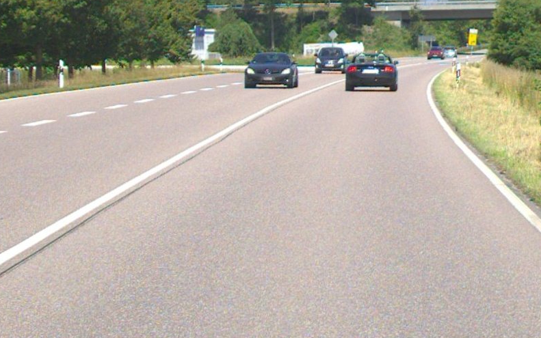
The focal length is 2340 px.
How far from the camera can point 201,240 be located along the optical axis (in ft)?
59.2

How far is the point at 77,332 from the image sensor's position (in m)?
12.3

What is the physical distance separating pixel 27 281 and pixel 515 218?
6730mm

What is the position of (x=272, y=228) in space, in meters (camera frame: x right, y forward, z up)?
(0.02, 19.16, -0.48)

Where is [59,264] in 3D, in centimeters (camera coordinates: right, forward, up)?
(-144, 1608, -65)

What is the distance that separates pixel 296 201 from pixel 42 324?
10.0 meters

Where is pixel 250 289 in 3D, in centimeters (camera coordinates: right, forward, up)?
(-12, 1450, -74)

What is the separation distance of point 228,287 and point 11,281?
1.38m

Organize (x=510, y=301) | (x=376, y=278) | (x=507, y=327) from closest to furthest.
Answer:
1. (x=507, y=327)
2. (x=510, y=301)
3. (x=376, y=278)

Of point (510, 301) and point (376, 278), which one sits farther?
point (376, 278)

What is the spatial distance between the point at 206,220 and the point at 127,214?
1.06 metres

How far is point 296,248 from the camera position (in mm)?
17388

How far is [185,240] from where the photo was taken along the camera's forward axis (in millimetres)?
18070

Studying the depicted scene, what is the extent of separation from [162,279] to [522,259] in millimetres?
2953

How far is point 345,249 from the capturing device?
1738 cm

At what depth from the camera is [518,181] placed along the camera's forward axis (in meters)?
25.7

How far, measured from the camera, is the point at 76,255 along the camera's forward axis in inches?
659

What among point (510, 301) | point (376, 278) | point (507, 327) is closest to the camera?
point (507, 327)

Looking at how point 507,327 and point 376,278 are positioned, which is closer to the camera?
point 507,327

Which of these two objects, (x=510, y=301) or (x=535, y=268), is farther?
(x=535, y=268)

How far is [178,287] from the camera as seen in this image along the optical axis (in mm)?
14619

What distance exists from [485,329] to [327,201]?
9994 mm

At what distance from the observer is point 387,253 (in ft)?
56.2
